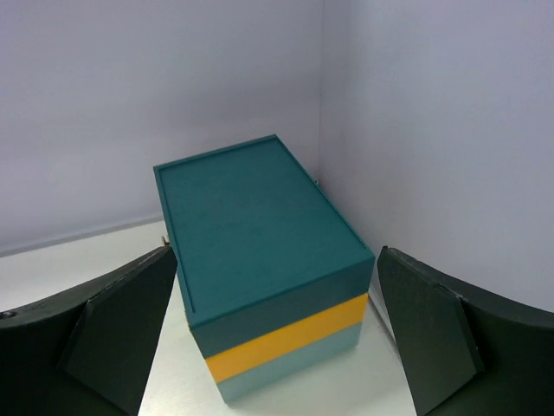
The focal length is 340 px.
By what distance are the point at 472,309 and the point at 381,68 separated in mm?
499

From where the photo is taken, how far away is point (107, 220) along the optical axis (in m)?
0.823

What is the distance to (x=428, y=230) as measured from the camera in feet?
1.580

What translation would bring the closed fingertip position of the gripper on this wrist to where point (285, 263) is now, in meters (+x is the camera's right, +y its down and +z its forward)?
(0.013, 0.048, 0.261)

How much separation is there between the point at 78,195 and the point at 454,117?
2.463 ft

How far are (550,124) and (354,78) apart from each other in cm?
35.5

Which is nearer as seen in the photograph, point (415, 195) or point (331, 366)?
point (415, 195)

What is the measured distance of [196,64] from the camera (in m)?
0.651

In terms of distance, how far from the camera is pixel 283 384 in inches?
20.76

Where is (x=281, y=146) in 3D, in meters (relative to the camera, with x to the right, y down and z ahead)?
(0.014, -0.107, 0.608)

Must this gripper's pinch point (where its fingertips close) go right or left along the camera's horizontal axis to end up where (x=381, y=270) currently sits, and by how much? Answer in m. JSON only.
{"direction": "right", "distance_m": 0.045}

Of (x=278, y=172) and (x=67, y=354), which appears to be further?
(x=278, y=172)

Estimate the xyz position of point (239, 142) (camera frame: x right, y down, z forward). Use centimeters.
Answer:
(-7.9, -14.7, 78.4)

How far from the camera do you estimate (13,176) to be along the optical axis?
2.277 ft

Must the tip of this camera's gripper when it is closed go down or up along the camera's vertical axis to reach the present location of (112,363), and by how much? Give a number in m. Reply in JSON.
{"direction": "down", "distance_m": 0.024}

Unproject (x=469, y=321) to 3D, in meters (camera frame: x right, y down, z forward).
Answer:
(0.045, 0.026, 0.077)

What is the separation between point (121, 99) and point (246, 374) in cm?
54.2

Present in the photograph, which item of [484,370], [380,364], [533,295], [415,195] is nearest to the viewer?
[484,370]

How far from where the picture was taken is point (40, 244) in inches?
31.03

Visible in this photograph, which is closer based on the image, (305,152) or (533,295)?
(533,295)

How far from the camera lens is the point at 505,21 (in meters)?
0.302

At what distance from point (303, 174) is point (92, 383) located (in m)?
0.473

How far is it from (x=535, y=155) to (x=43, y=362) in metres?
0.376

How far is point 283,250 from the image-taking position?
16.80 inches

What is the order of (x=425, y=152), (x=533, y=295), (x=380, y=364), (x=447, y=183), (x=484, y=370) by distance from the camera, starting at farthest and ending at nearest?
(x=380, y=364)
(x=425, y=152)
(x=447, y=183)
(x=533, y=295)
(x=484, y=370)

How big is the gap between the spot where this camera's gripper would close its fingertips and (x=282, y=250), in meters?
0.280

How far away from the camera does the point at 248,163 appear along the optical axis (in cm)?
57.4
